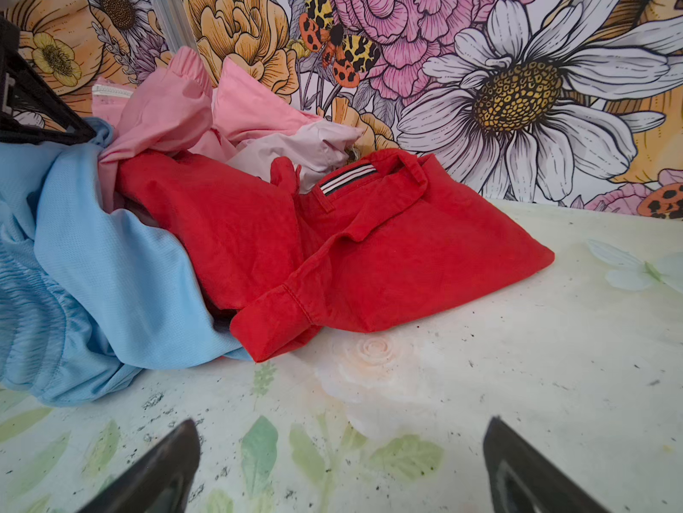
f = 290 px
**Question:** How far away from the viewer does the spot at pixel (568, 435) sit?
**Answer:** Maybe 8.0 in.

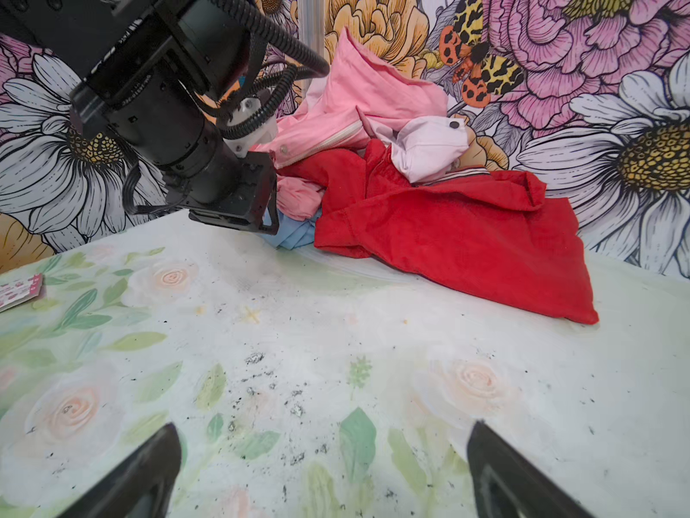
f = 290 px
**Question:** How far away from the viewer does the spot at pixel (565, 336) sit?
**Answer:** Maybe 12.7 in.

